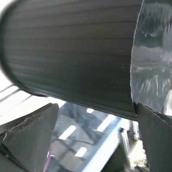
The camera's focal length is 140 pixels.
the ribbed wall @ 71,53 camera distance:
0.164 meters
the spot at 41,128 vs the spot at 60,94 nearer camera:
the spot at 41,128
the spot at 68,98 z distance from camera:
0.208 meters
